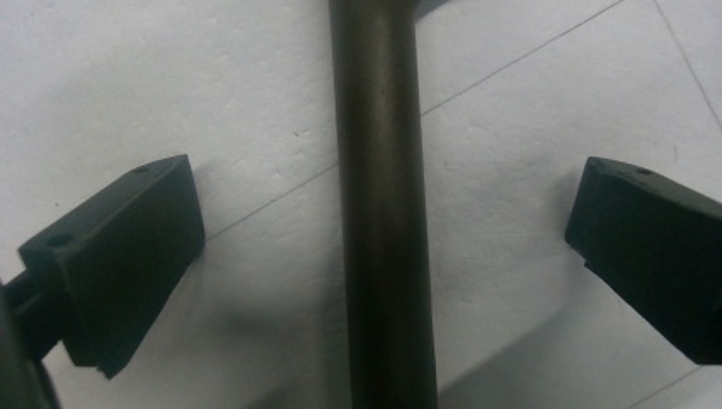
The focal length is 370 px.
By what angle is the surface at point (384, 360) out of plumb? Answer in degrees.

about 78°

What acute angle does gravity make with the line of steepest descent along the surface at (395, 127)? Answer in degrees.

about 71°

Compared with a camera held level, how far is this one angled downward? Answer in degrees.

about 87°

